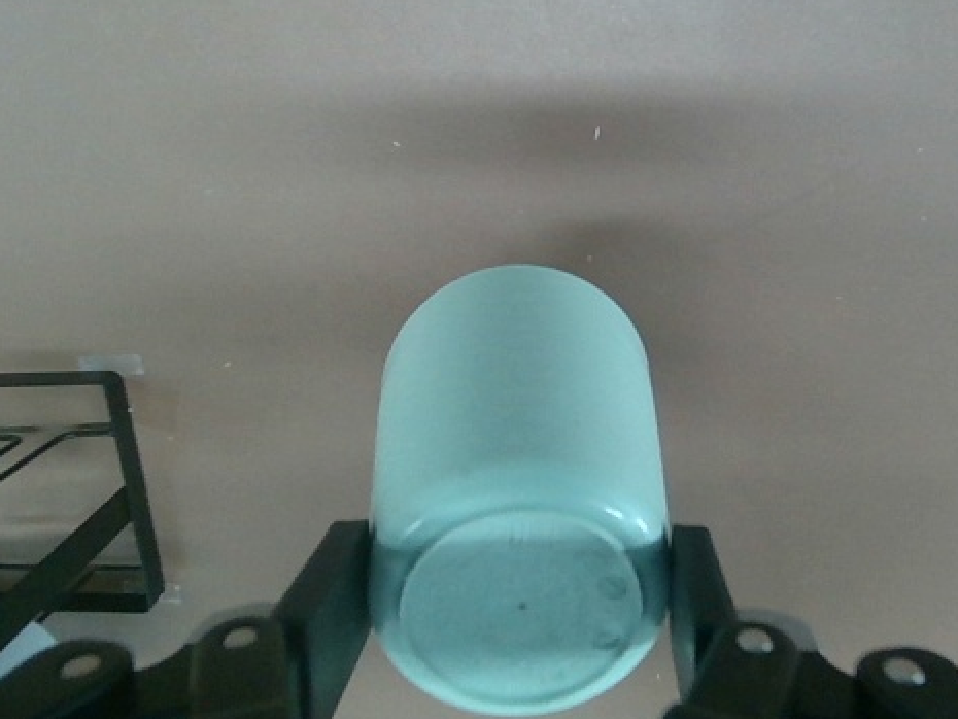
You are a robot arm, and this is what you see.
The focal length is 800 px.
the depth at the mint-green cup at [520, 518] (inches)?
The camera is 5.5in from the mint-green cup at [520, 518].
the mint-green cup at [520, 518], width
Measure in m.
That'd be about 0.057m.
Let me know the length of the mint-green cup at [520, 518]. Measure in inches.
Probably 4.1in.
